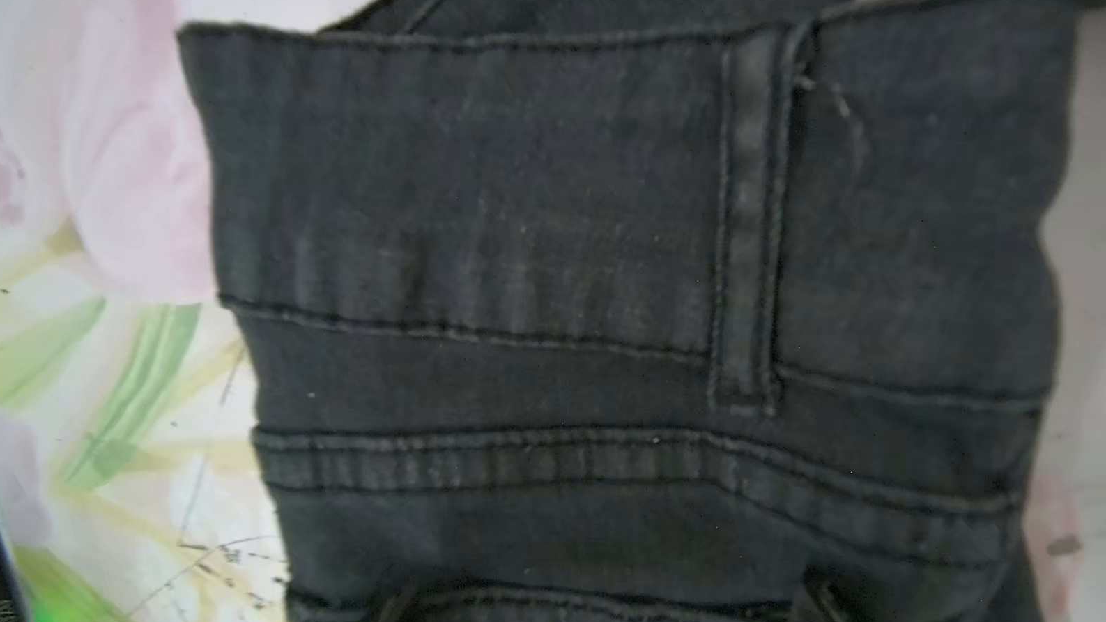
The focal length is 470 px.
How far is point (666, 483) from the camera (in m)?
0.10
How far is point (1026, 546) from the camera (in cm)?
9.8
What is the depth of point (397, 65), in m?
0.09
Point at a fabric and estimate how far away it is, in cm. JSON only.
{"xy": [637, 286], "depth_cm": 9.2}
